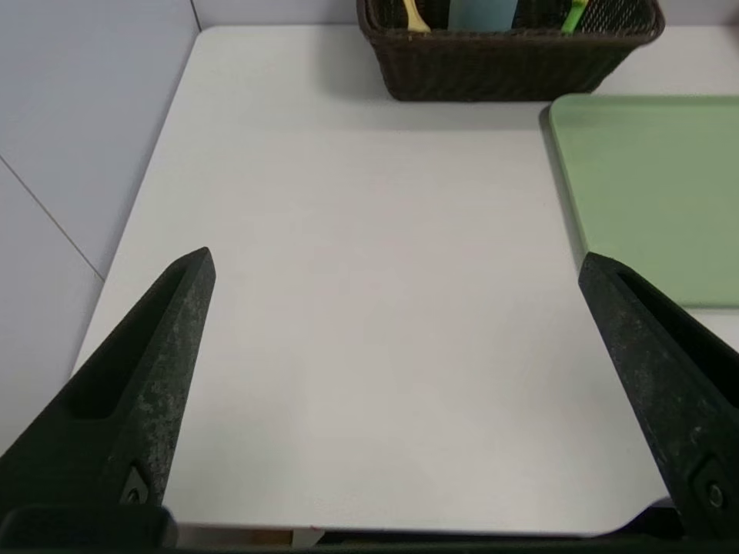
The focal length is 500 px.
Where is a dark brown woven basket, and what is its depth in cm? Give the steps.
Pixel: (509, 65)
Opposite edges: (373, 51), (633, 51)
Size in the image = 633 - 373 = 260 px
Actual size: about 24.7 cm
Depth = focal length * actual size / size in the image = 500 * 24.7 / 260 = 47.5 cm
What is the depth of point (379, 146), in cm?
52.6
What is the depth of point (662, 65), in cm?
59.4
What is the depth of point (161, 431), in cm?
8.7
